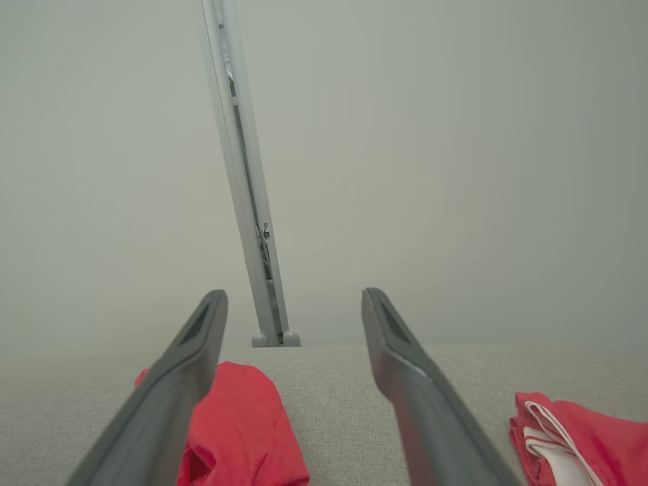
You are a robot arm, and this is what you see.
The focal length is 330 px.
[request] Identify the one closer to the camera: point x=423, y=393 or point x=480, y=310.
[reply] The nearer one is point x=423, y=393.
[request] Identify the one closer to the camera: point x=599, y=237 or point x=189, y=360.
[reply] The nearer one is point x=189, y=360.
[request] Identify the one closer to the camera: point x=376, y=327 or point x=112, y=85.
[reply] The nearer one is point x=376, y=327.
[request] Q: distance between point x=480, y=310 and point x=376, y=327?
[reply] I get 0.653 m.
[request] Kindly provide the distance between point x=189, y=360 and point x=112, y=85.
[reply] I'd say 0.767 m.
